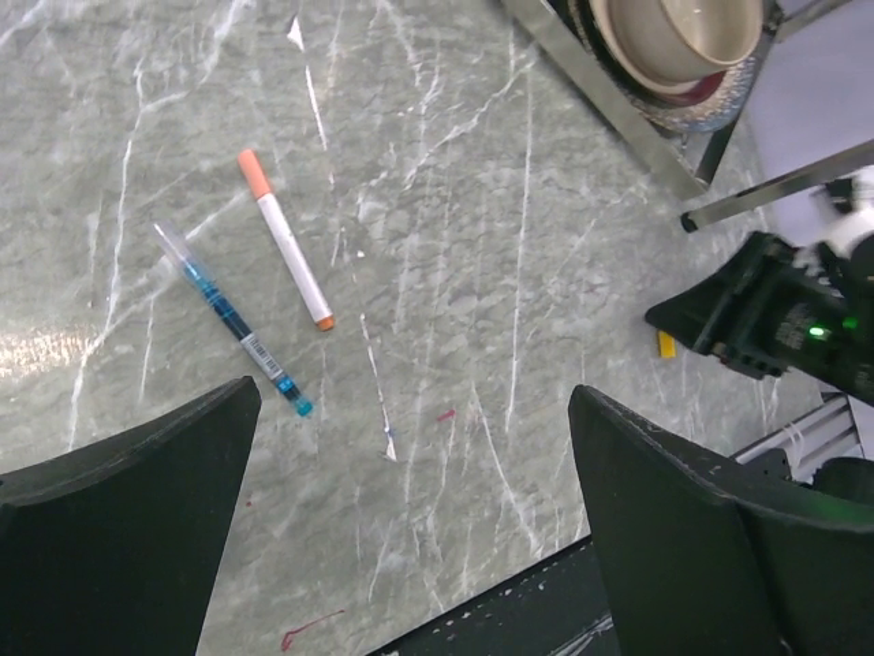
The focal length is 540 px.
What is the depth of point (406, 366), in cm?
38.0
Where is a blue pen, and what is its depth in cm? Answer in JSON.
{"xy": [174, 245], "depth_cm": 31.4}
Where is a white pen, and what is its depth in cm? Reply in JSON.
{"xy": [247, 160], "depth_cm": 33.7}
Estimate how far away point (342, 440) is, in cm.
34.8
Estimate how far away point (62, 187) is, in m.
0.289
